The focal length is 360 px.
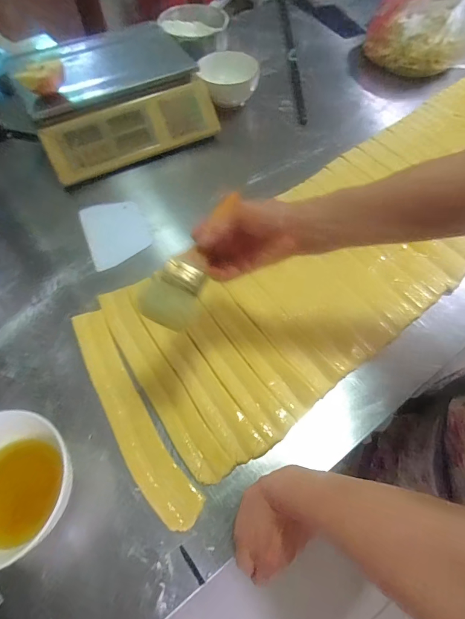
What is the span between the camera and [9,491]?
40.1cm

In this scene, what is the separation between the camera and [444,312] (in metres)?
0.539

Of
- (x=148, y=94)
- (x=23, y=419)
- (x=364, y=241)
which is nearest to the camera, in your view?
(x=364, y=241)

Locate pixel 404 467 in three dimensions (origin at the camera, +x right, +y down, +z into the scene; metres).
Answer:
(0.233, 0.215, 0.493)

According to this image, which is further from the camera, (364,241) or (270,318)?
(270,318)

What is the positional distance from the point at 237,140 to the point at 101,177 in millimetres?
284

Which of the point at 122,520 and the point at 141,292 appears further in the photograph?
the point at 141,292

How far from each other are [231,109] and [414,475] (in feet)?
2.531

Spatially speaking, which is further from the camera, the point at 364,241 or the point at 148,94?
the point at 148,94

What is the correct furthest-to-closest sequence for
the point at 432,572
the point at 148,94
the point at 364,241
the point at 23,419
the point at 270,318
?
the point at 148,94 > the point at 270,318 > the point at 23,419 > the point at 364,241 > the point at 432,572

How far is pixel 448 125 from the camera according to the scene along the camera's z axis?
78.4 centimetres

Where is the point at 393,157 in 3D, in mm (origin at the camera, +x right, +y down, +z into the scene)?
(320, -302, 722)

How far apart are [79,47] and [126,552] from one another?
36.55 inches

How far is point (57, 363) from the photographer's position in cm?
51.9

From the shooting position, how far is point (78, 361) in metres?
0.518

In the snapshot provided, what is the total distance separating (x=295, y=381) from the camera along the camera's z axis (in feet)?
1.608

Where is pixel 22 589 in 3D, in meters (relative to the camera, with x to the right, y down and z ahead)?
(-0.222, 0.297, 0.384)

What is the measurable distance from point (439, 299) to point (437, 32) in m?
0.660

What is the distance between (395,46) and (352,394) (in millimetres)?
841

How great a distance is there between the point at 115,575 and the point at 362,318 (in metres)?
0.441

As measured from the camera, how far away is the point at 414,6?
82.6 centimetres

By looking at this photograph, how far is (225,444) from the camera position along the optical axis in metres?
0.446

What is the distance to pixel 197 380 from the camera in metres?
0.491
